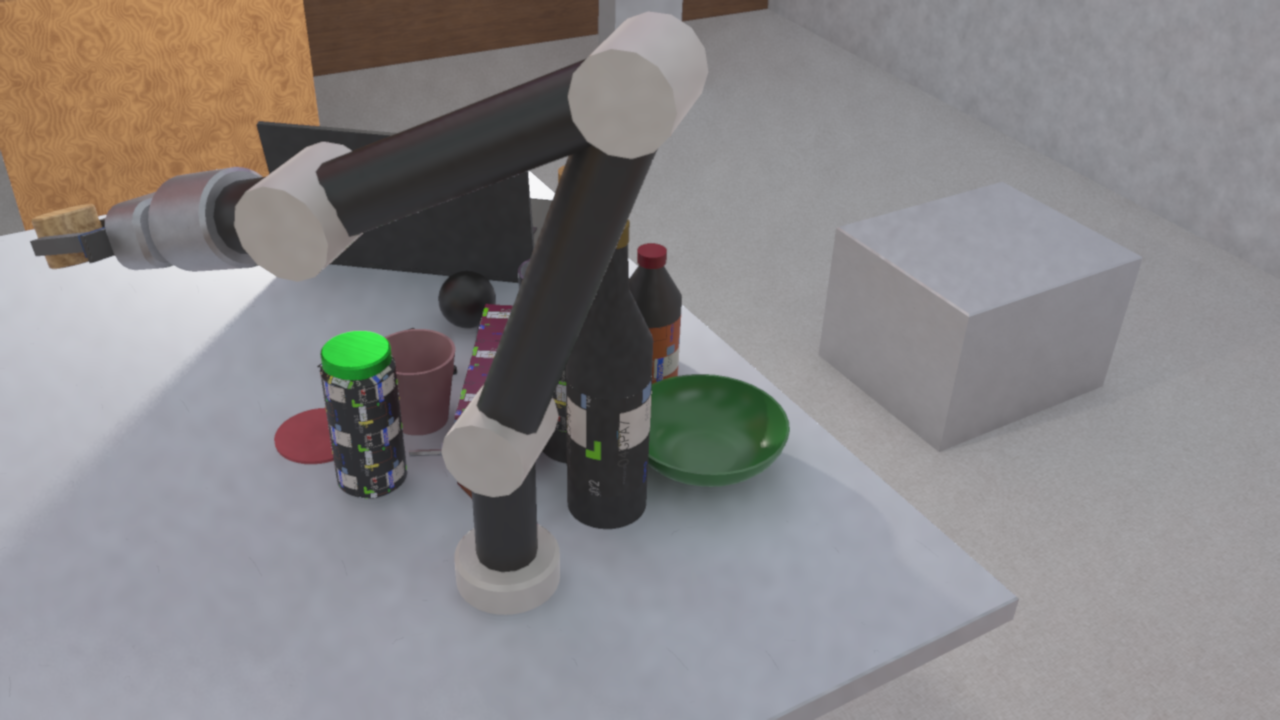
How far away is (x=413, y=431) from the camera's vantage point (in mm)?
1185

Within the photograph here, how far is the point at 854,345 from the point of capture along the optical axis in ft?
9.14

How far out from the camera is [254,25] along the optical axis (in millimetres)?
2237

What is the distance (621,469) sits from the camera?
1.04 meters

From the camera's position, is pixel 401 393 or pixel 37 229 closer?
pixel 37 229

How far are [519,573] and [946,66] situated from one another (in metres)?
3.77

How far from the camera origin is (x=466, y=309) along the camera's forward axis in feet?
4.32

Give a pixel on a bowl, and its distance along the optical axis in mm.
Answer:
(714, 429), 1204 mm

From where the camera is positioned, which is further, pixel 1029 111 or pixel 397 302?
pixel 1029 111

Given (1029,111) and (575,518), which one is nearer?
(575,518)

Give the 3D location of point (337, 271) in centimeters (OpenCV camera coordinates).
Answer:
(-37.9, -11.1, 145.6)

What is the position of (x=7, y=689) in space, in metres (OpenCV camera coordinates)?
(-0.496, 0.258, 0.912)

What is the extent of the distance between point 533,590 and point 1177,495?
1994 millimetres

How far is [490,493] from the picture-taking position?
92.0 centimetres

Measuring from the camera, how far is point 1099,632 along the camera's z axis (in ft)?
7.18

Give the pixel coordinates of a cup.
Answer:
[426,387]

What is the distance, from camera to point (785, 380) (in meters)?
2.84

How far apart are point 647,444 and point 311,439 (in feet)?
1.17

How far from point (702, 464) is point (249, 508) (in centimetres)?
43.5
